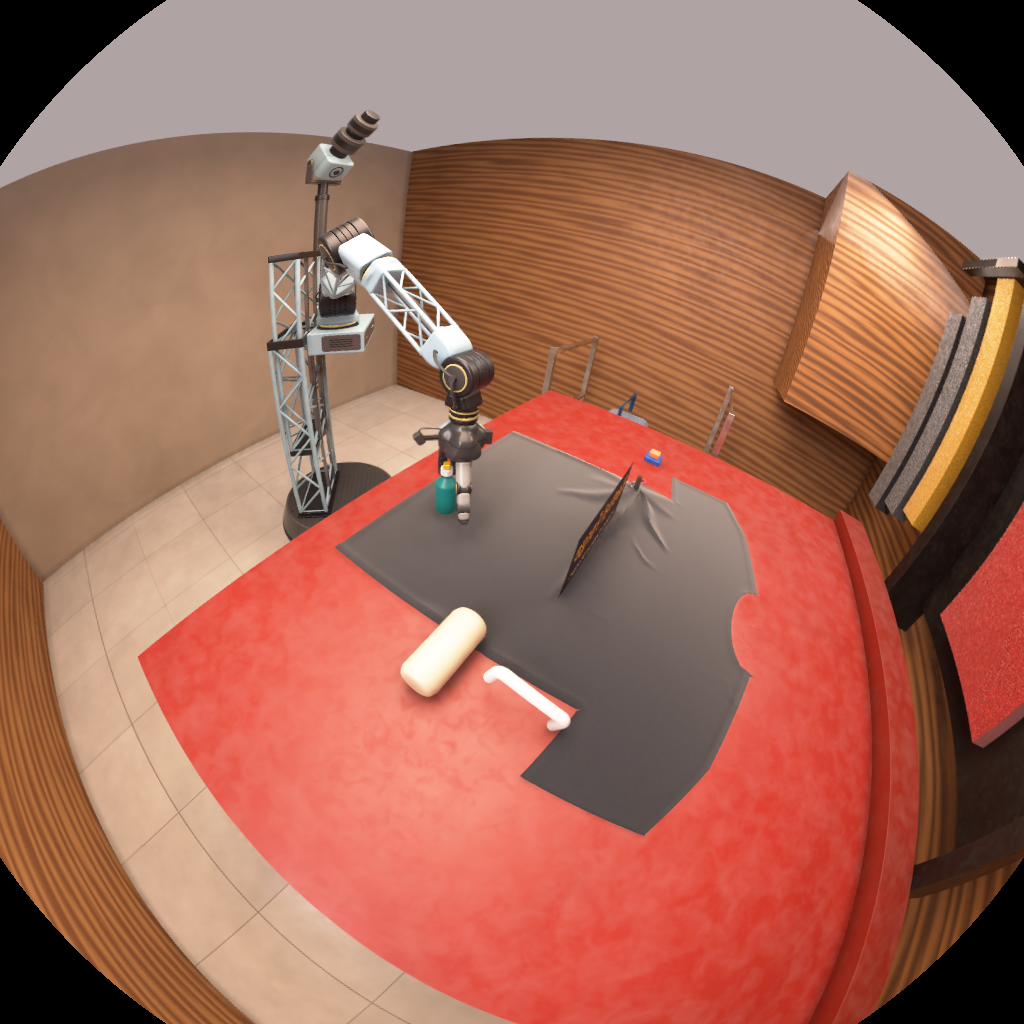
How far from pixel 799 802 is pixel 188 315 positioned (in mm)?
3237

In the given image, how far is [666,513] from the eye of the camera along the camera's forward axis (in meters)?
1.013

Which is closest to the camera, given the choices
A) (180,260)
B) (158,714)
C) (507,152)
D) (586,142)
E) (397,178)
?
(158,714)

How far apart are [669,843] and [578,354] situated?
8.434 ft

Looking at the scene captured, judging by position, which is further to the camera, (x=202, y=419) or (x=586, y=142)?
(x=202, y=419)

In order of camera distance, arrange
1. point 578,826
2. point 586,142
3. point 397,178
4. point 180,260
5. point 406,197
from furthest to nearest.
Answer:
1. point 406,197
2. point 397,178
3. point 586,142
4. point 180,260
5. point 578,826

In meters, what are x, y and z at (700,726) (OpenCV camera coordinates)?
(0.337, 0.384, 0.530)

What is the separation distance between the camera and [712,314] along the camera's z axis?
69.91 inches

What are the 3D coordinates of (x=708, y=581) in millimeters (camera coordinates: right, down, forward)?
(485, 172, 822)

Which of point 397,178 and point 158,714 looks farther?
point 397,178

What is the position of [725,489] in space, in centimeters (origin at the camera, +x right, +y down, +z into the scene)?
(77.3, -8.1, 119.6)

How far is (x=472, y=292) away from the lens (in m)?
2.523

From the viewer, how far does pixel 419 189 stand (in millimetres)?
2195

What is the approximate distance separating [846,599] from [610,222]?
2330mm

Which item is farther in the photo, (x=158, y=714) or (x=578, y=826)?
(x=158, y=714)

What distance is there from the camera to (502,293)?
2.412 metres

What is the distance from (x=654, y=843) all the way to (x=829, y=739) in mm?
480

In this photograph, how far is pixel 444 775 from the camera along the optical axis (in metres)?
0.440

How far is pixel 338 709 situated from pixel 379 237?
328.8 cm

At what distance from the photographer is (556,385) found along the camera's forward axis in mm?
2591

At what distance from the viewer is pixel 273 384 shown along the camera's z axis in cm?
105.9

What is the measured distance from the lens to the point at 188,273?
1287 mm

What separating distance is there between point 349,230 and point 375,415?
94.79 inches
